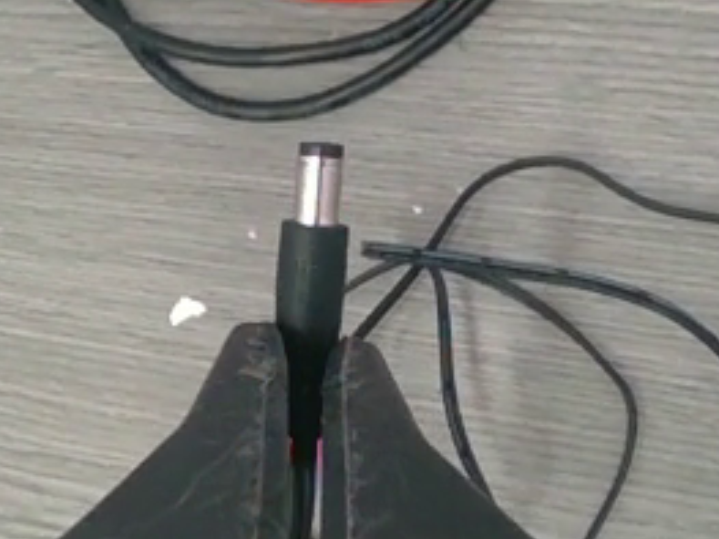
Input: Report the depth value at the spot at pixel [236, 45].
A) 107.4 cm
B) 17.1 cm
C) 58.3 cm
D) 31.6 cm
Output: D
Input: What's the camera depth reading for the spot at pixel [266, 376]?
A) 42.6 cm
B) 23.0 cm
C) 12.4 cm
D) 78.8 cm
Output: C
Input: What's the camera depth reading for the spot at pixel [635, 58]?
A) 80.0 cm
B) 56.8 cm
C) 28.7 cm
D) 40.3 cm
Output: C
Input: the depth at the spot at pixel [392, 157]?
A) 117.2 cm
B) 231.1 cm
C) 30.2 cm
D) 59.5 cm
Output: C
